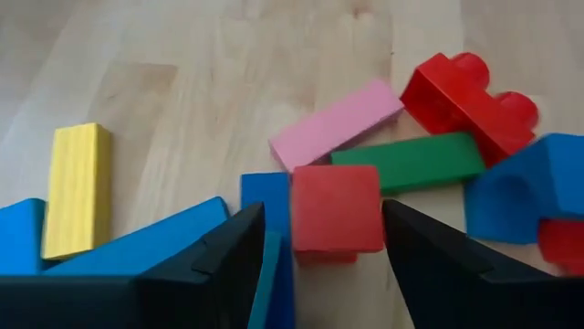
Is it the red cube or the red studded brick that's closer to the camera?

the red cube

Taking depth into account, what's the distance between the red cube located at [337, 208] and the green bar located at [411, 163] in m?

0.071 meters

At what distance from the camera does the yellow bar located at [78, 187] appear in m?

0.152 meters

